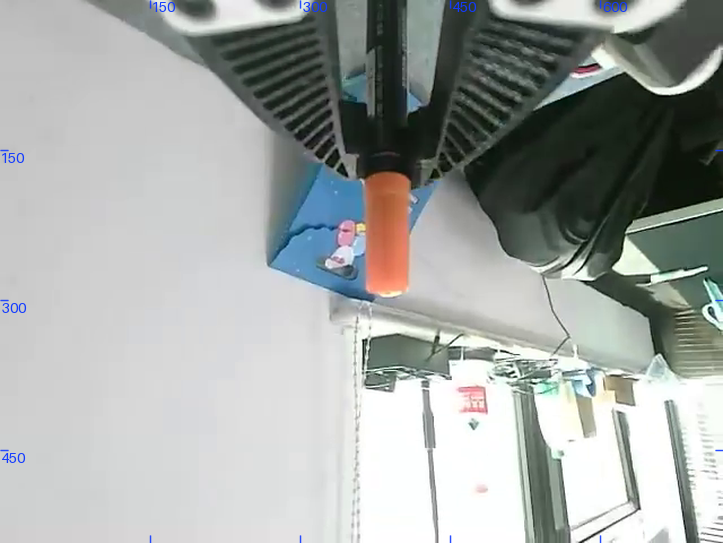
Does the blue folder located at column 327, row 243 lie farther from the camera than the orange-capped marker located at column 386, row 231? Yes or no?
yes
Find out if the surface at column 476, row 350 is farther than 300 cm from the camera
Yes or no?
no
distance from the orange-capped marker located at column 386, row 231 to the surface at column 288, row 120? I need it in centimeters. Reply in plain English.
Straight line: 3.5 cm.
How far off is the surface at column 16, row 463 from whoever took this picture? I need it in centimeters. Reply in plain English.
About 42.0 cm.
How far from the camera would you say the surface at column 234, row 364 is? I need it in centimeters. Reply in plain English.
Depth: 60.6 cm.
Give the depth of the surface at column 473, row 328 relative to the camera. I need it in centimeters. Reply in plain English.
107.7 cm, roughly.
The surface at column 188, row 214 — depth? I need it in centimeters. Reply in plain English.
It's roughly 59.6 cm from the lens.
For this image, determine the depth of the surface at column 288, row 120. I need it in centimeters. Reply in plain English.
Looks like 10.1 cm.
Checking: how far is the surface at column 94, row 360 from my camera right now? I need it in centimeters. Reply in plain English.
I'd say 48.6 cm.
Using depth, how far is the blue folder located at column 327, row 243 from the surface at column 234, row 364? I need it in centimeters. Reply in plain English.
My estimate is 20.9 cm.
